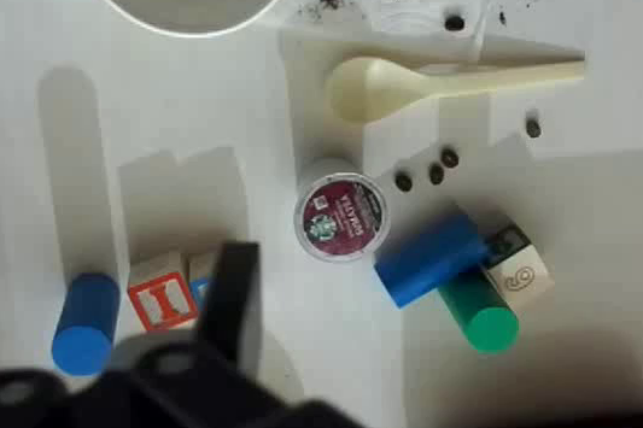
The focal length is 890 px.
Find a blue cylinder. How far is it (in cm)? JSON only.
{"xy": [416, 268], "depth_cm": 48.4}
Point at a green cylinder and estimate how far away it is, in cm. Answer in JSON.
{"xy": [481, 314], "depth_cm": 46.1}
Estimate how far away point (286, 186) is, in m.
0.48
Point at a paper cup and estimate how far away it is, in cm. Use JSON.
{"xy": [181, 3], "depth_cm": 37.4}
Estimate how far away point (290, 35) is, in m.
0.46
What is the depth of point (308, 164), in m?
0.48
